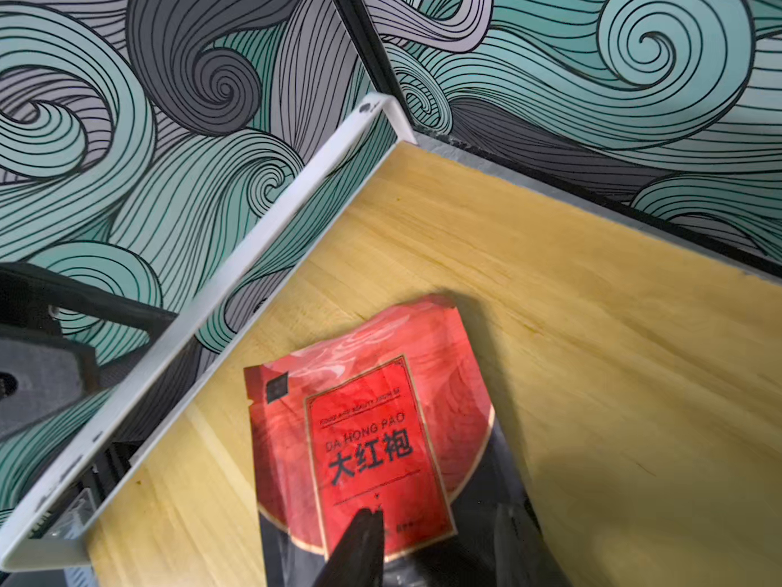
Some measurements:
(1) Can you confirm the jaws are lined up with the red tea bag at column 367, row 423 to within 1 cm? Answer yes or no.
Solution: No
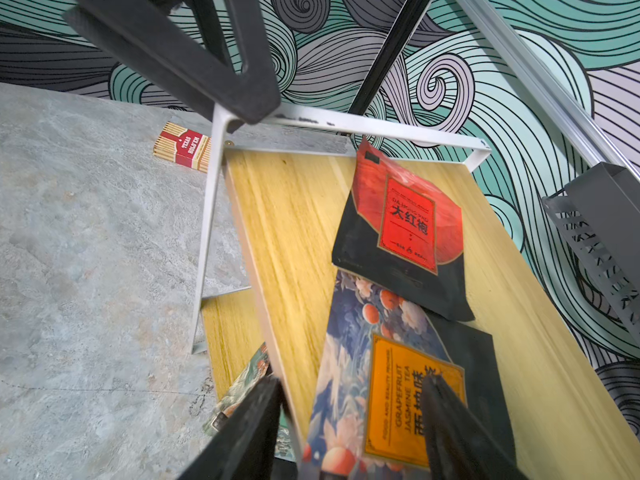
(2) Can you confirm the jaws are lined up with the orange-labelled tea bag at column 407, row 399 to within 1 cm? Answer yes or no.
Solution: No
